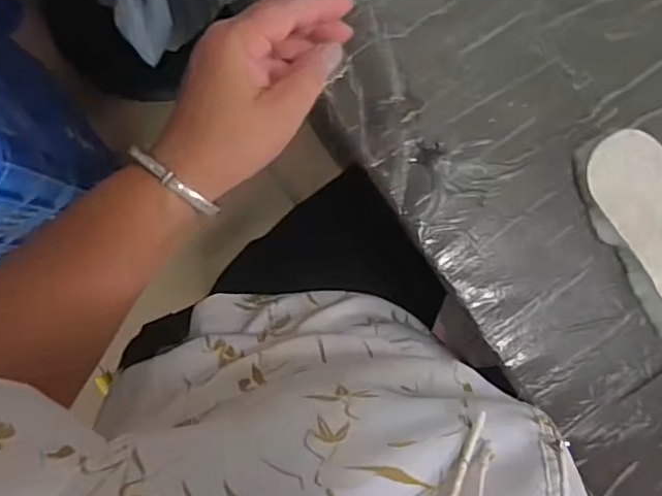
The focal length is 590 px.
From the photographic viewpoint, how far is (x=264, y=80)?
1.073 ft

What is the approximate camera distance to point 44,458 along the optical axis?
21.3 cm

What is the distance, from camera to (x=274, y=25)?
1.060 feet

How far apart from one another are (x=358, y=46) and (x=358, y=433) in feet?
1.010

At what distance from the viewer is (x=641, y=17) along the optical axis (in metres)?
0.456

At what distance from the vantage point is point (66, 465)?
0.209 metres

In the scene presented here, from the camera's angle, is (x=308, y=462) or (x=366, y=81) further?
(x=366, y=81)

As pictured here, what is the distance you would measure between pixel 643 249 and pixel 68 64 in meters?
1.123

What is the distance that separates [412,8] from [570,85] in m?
0.137

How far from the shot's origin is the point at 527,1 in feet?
1.517

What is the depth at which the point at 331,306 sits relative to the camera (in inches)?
18.24

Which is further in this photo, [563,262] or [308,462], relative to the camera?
[563,262]

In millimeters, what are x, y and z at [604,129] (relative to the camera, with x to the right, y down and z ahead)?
(217, -93, 455)

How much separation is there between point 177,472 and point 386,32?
0.357m

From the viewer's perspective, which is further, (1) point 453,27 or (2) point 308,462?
(1) point 453,27

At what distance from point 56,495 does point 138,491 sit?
0.025m

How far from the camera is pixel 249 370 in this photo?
370mm

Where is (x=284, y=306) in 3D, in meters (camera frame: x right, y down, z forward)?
(-0.034, 0.046, 0.458)

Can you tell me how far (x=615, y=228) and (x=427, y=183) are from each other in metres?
0.149

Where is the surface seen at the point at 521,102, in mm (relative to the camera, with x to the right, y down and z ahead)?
(151, -114, 460)

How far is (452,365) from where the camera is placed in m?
0.377
